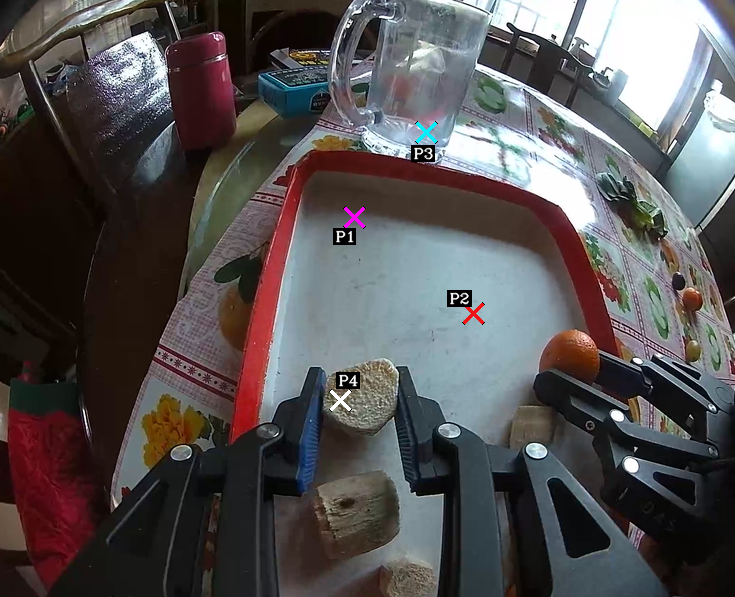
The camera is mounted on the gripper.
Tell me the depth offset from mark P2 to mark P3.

My estimate is 5.6 centimetres.

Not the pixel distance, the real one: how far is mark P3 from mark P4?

About 22.2 centimetres.

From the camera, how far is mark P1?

Approximately 18.1 centimetres.

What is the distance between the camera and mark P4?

Roughly 9.8 centimetres.

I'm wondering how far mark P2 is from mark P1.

It's about 9.4 centimetres.

